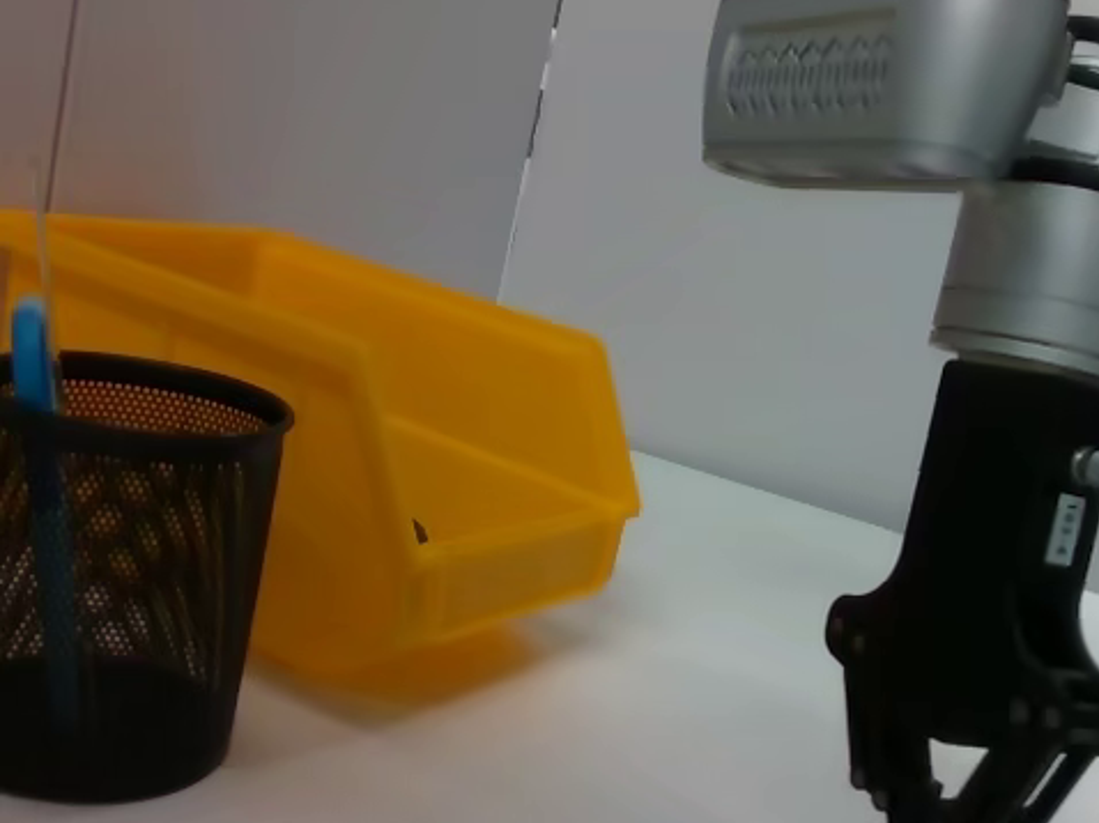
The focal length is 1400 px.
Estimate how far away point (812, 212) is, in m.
0.86
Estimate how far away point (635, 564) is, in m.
0.68
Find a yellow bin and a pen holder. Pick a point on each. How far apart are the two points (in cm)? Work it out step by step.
Yellow bin: pixel (456, 497), depth ~ 57.6 cm
Pen holder: pixel (134, 493), depth ~ 35.9 cm
Gap across the image ~ 4.2 cm
Depth gap = 57.6 - 35.9 = 21.7 cm
Straight-line distance = sqrt(gap across the image**2 + depth gap**2) = sqrt(4.2**2 + 21.7**2) = 22.1 cm
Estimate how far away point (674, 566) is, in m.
0.69
